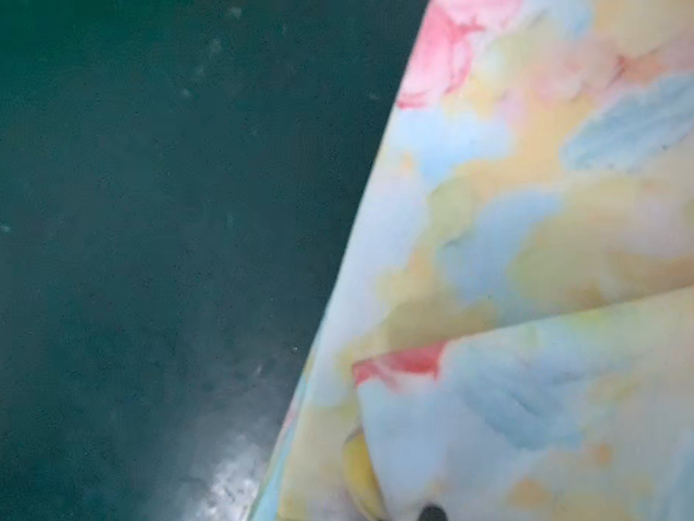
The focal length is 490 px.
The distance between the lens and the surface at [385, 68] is 10.1 centimeters.
